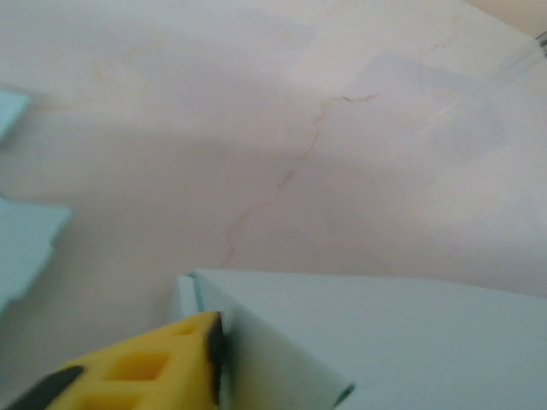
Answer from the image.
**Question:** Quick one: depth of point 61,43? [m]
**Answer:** The depth is 0.174 m.

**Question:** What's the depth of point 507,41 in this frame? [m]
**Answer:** It's 0.487 m away.

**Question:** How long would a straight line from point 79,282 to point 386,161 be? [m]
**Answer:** 0.219 m

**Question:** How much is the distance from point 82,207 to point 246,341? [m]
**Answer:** About 0.107 m, straight-line.

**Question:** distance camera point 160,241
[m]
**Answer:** Roughly 0.161 m from the viewpoint.

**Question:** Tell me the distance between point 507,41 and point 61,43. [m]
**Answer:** About 0.571 m, straight-line.

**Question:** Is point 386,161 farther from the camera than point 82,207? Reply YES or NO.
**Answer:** YES

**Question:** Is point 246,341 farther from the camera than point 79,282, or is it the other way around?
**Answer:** Point 79,282 is more distant.

